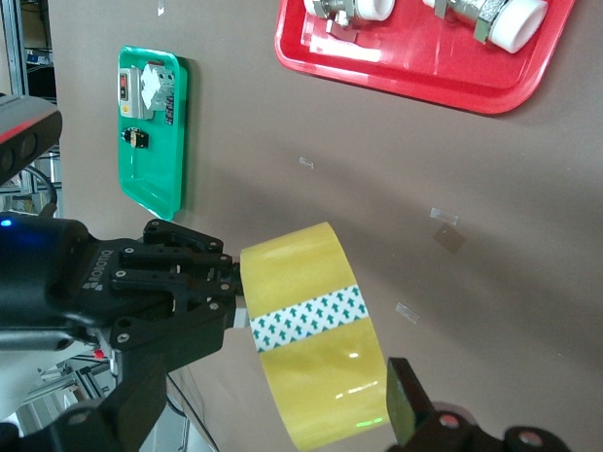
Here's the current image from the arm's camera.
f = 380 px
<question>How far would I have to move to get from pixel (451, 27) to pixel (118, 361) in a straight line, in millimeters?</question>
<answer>398 mm</answer>
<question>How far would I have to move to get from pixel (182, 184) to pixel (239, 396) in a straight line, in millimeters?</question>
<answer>447 mm</answer>
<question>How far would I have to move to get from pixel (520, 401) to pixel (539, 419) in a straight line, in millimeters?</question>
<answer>21 mm</answer>
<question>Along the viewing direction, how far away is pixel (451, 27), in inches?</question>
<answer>14 in</answer>
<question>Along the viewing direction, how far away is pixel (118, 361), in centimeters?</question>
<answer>19 cm</answer>
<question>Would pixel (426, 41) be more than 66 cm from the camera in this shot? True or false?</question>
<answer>false</answer>
